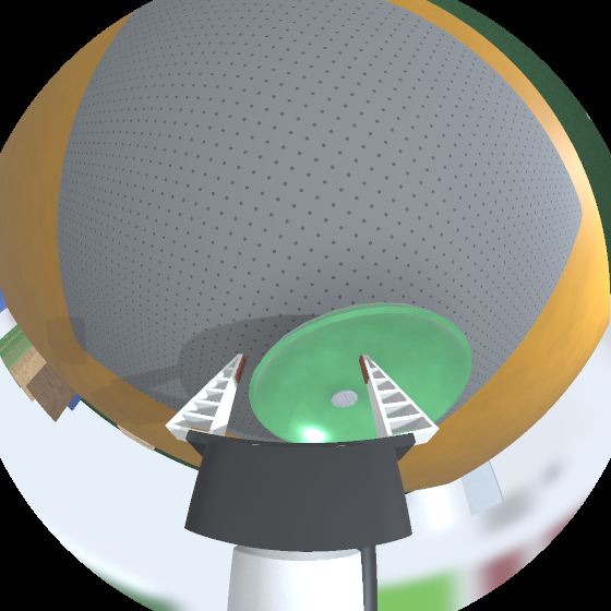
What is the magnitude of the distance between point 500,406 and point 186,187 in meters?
0.429

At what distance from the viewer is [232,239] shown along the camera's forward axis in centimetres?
11.1

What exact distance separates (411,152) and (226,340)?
169 mm

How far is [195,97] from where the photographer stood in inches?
2.68

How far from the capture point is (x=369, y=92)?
67 millimetres

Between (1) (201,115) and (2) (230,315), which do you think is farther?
(2) (230,315)

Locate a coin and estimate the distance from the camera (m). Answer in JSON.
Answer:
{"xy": [344, 398], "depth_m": 0.158}

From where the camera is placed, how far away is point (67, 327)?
6.50 inches

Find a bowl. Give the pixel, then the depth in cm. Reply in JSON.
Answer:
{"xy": [335, 369], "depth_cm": 14.8}

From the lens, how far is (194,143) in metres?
0.083

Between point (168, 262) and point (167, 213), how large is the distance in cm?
3.3

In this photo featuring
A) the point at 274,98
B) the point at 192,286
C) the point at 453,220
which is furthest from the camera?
the point at 192,286

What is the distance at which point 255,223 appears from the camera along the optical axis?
0.349ft

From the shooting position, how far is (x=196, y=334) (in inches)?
5.70

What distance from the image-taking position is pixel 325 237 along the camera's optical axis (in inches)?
4.28

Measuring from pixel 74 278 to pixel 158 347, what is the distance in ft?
0.438

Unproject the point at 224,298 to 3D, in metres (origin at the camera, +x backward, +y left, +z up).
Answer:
(-0.129, 0.052, 0.005)

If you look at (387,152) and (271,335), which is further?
(271,335)

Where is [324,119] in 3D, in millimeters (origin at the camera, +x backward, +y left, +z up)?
(-78, -10, 94)
